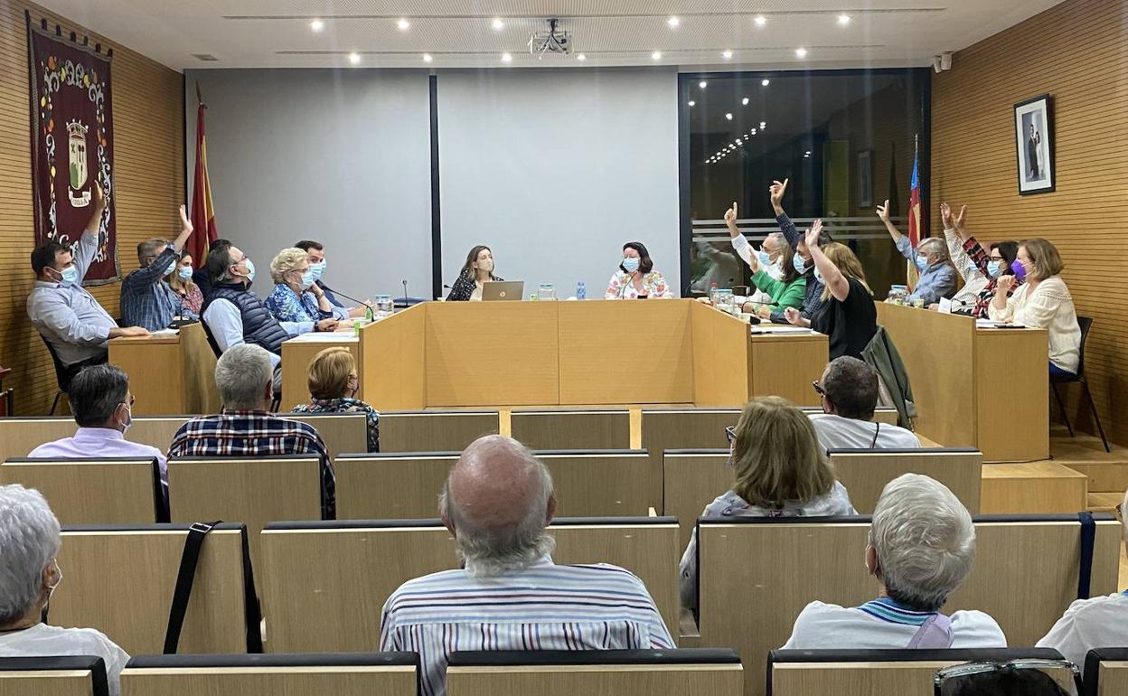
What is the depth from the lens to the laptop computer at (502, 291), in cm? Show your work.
Edges: (481, 290), (523, 290)
Physical span across the line of sight ≈ 33.5 cm
Span in pixels = 523 − 481 = 42 px
Focal length ≈ 1080 px
Distance = focal length × physical span / span in pixels = 1080 × 33.5 / 42 = 861.4 cm
